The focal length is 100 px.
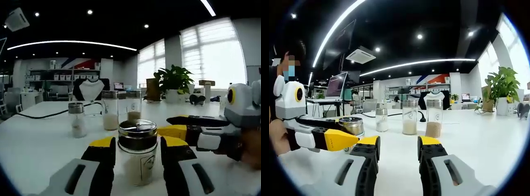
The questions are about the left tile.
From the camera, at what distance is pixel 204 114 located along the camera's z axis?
41.1 centimetres

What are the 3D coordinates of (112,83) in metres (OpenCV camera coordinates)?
(-0.963, -0.772, 5.205)

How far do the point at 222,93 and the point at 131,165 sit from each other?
231.7 cm

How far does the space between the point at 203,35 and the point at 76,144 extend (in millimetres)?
2928

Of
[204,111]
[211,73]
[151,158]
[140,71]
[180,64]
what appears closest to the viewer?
[151,158]

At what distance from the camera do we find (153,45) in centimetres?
335.5

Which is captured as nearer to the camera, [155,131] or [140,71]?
[155,131]

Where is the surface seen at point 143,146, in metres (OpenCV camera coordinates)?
(0.012, 0.047, 0.089)

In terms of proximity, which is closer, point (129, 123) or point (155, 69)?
point (129, 123)

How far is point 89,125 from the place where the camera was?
327 millimetres

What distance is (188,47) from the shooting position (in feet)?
6.90

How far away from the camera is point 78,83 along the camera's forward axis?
110.4 centimetres

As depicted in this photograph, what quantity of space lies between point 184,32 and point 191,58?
0.86 meters

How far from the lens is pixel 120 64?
546.4 cm

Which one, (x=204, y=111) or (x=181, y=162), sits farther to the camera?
(x=204, y=111)

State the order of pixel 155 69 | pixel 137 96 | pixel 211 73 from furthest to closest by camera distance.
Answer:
pixel 155 69
pixel 211 73
pixel 137 96

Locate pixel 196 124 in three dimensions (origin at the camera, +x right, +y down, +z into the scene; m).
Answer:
(0.121, 0.051, 0.153)

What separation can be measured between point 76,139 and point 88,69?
511.3cm

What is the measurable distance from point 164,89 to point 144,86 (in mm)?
3140

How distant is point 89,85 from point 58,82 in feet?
13.80

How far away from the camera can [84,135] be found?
9.36 inches

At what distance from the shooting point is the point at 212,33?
1.37 meters

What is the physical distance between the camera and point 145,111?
0.57 m
